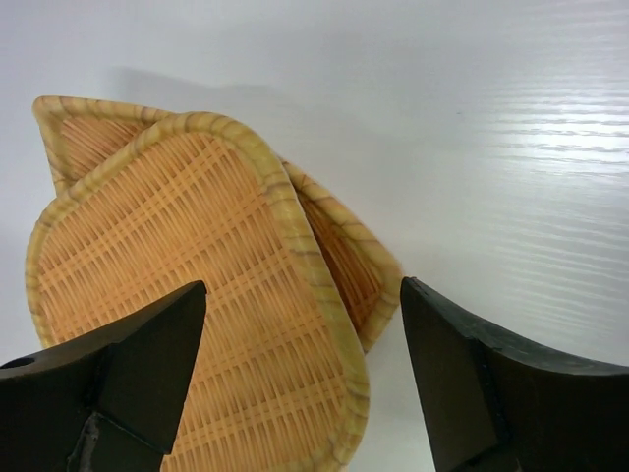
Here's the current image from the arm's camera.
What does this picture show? It shows a gripper over a pair of overlapping tan plates with a woven look on a pale surface.
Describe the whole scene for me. Two tan, woven-looking plates or trays with rounded corners lie one on top of the other on a smooth, pale surface. The two dark jaws of a gripper reach in from the bottom of the view. Light reflects off the surface on the right.
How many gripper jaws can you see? There are two gripper jaws in view.
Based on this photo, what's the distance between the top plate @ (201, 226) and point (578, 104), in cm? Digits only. 18.2
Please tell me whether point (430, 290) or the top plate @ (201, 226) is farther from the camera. top plate @ (201, 226)
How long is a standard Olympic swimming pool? 50 metres
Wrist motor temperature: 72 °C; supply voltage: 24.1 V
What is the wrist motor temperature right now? The wrist motor temperature is 72 °C.
